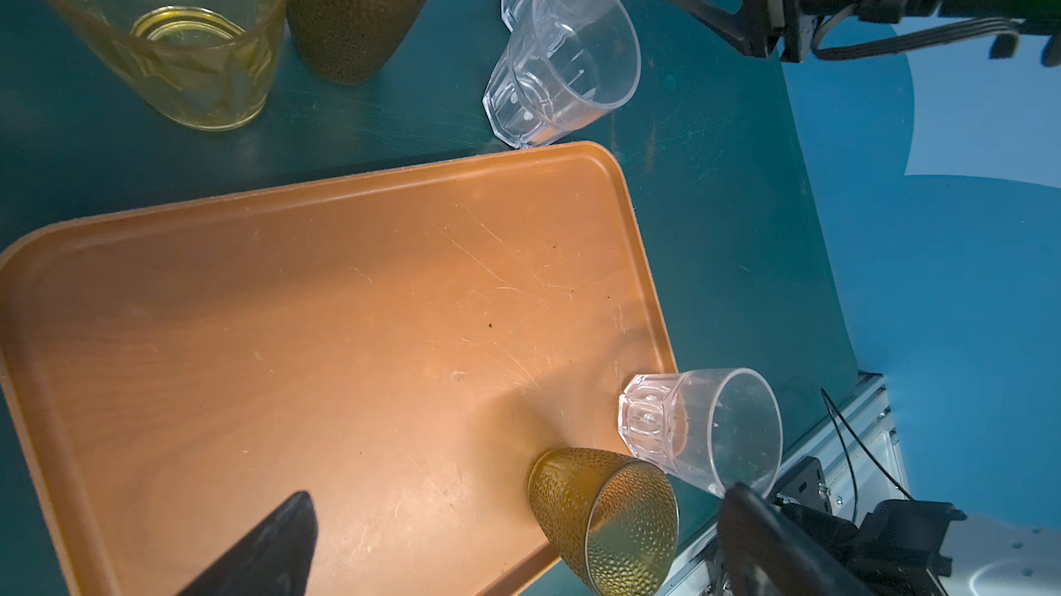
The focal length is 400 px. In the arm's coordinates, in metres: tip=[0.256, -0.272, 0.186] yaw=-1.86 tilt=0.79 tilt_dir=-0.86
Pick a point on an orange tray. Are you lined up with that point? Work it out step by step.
Orange tray: pixel (324, 314)
Where the gripper would land, going straight down: (375, 411)
Offset right in the image ≈ -0.031 m
Offset up in the image ≈ 0.053 m
Image right, in the arm's axes = (cos(yaw), sin(yaw)) = (cos(-1.86), sin(-1.86)) = (-0.285, -0.958)
Image up, in the arm's axes = (-sin(yaw), cos(yaw)) = (0.958, -0.285)
Move = offset right × image right + offset up × image up = -0.031 × (-0.285, -0.958) + 0.053 × (0.958, -0.285) = (0.060, 0.015) m
New position = tip + move = (0.256, -0.272) + (0.060, 0.015) = (0.316, -0.257) m
Length of the move = √(0.060² + 0.015²) = 0.062 m
Lined up (within 0.02 m)? 0.062 ≥ 0.02, so no
